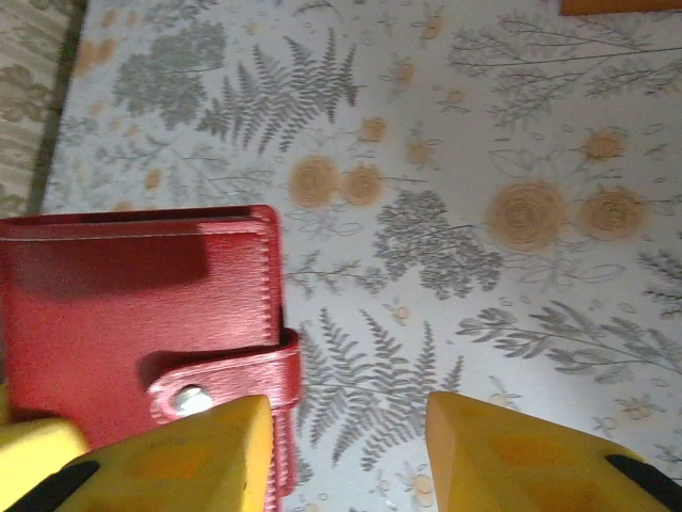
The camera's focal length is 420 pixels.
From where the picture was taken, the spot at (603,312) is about 21.2 centimetres away.
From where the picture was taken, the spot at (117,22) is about 44.9 centimetres away.
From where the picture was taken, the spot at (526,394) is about 22.3 centimetres away.
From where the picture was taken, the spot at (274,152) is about 32.4 centimetres away.
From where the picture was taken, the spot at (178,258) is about 11.0 centimetres away.
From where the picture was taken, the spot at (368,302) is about 27.2 centimetres away.
